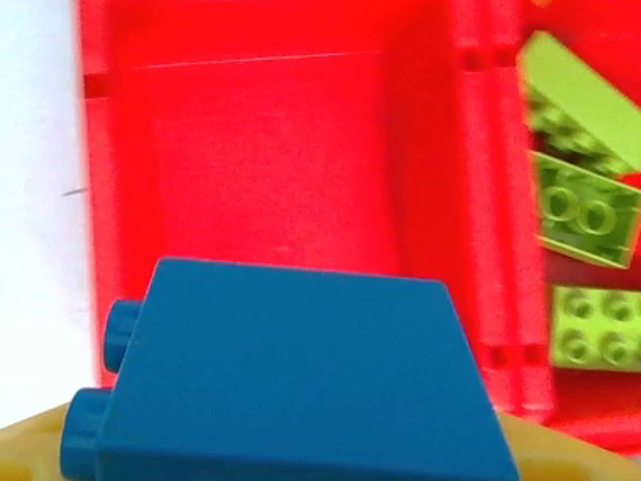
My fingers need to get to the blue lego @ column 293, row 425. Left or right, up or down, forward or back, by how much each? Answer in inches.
right by 0.0 inches, up by 1.1 inches, back by 1.0 inches
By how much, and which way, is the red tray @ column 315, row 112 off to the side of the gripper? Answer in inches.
right by 0.7 inches
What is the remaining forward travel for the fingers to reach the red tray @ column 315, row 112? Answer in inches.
6.9 inches
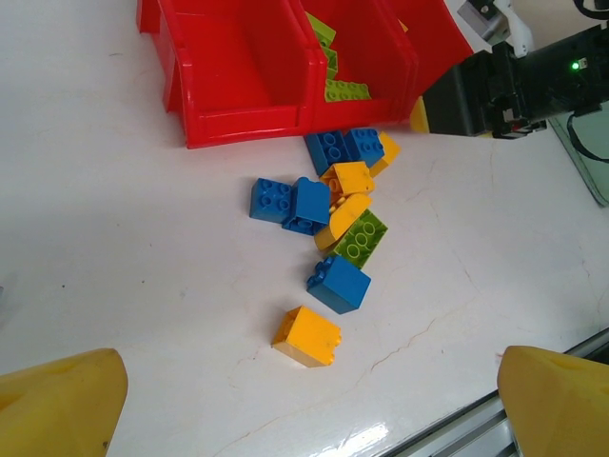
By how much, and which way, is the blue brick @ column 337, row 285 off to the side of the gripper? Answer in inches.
right by 0.9 inches
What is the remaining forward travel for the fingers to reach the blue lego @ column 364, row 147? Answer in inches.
11.7 inches
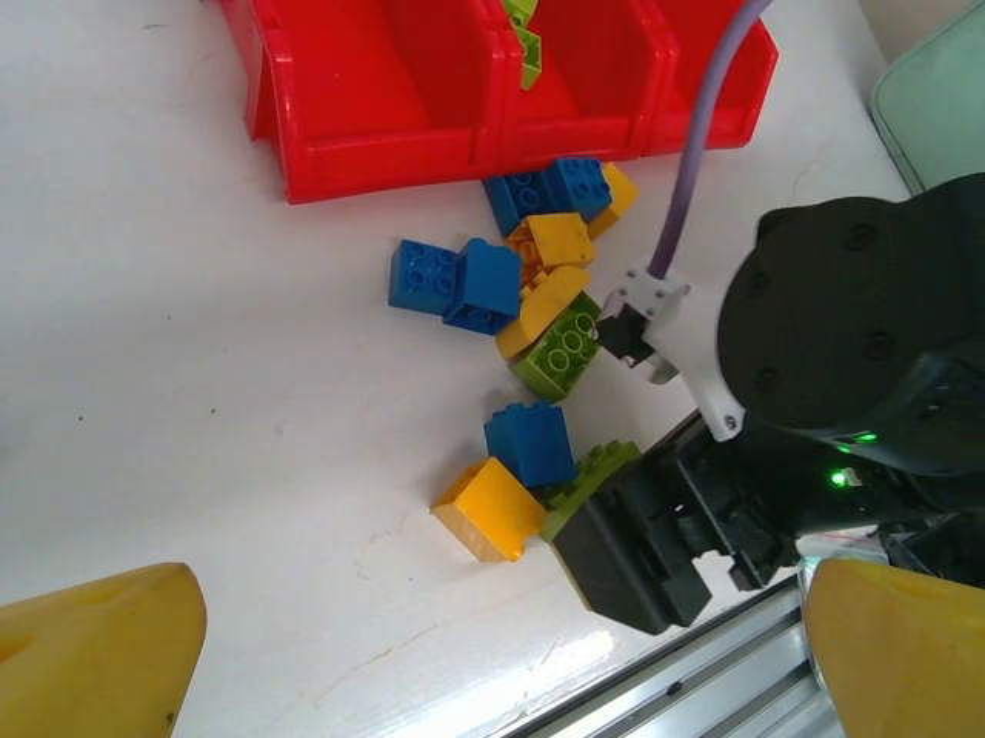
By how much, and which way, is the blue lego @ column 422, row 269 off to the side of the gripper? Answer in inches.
left by 1.6 inches
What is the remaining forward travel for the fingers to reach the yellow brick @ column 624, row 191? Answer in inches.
13.0 inches
